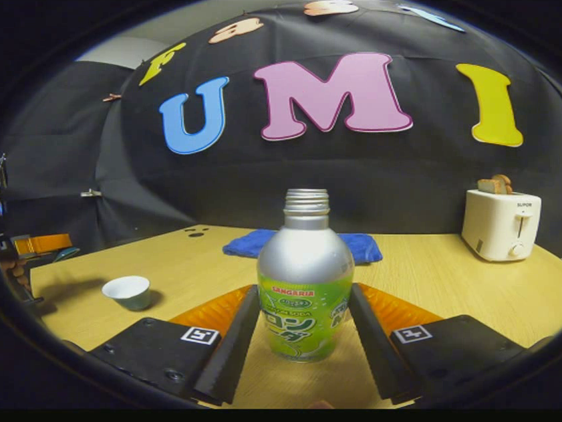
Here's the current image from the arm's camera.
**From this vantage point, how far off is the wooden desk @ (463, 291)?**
about 20.1 cm

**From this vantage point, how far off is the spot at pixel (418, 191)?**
about 45.1 cm

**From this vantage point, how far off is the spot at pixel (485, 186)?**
about 28.0 cm

